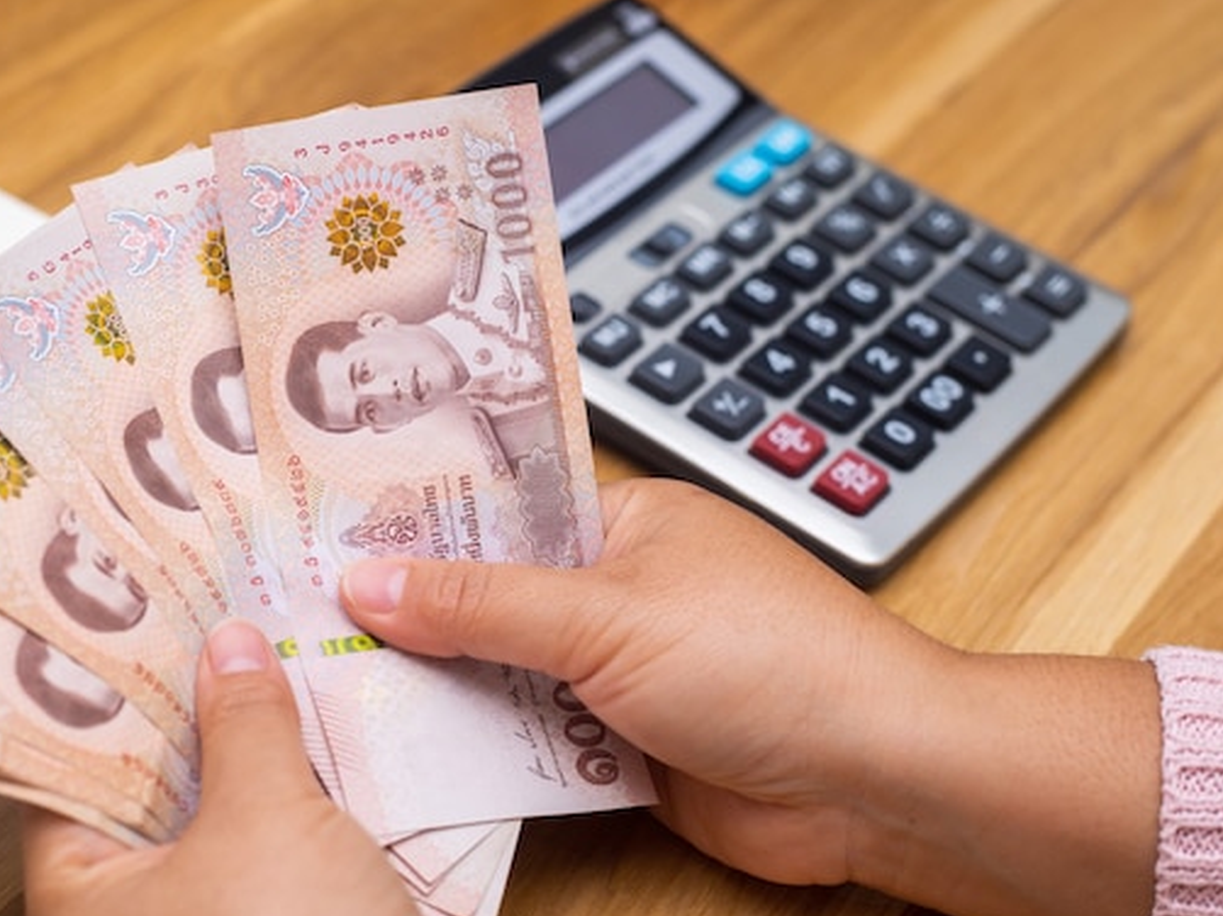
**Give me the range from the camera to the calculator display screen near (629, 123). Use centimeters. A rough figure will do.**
In camera coordinates, the calculator display screen near (629, 123) has a depth of 73 cm.

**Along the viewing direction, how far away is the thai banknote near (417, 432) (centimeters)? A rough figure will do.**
The range from the camera to the thai banknote near (417, 432) is 58 cm.

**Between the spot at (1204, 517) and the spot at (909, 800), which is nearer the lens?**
Between the spot at (909, 800) and the spot at (1204, 517), the lens is nearest to the spot at (909, 800).

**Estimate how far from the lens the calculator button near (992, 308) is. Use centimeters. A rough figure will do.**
The distance from the camera to the calculator button near (992, 308) is 68 cm.

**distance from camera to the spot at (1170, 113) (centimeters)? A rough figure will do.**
From the lens, the spot at (1170, 113) is about 78 cm away.

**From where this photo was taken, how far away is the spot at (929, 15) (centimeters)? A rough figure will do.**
The scene depth at the spot at (929, 15) is 81 cm.

